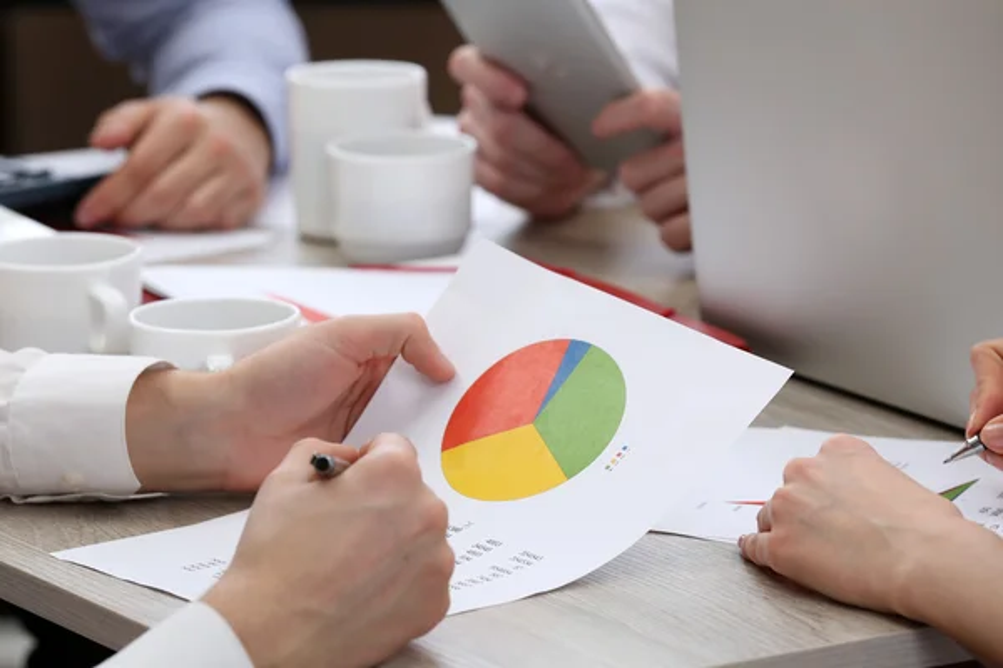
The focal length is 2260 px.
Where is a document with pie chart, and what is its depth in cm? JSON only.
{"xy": [525, 436], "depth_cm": 99.9}
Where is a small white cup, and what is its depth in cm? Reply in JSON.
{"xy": [341, 117], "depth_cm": 143.7}
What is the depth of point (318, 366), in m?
1.028
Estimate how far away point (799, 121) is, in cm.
109.5
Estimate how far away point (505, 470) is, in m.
0.991
